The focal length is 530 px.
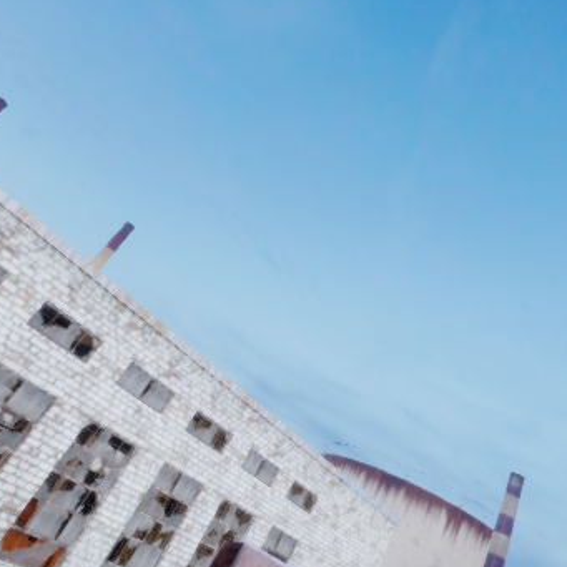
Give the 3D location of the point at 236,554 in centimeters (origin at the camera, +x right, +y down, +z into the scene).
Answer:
(-65, 464, 1018)

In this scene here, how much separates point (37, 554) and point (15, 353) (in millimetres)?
10017

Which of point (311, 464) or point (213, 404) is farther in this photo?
point (311, 464)

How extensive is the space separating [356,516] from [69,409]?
73.9 ft

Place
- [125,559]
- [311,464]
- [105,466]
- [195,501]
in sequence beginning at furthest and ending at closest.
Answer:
[105,466] → [125,559] → [311,464] → [195,501]

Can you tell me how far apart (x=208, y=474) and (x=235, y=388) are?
13.7 feet

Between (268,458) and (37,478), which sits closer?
(37,478)

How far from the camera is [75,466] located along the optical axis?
42.8 metres

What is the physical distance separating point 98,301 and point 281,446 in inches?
552

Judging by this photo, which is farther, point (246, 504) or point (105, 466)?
point (105, 466)

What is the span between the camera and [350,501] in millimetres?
36864

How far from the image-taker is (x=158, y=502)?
140 ft

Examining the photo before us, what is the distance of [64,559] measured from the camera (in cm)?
2383

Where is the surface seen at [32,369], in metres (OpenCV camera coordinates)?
(-8.76, 2.94, 21.82)

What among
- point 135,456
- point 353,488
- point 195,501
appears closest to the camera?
point 135,456

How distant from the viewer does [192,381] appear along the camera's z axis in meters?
26.8

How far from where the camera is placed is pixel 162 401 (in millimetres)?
41922

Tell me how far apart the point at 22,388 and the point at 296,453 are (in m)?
19.0

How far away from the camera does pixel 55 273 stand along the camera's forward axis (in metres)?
21.9

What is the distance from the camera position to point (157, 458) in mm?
26008

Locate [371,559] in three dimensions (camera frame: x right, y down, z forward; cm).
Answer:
(672, 1916, 3941)

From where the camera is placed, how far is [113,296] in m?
23.5

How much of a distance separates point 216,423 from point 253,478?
4.42 meters
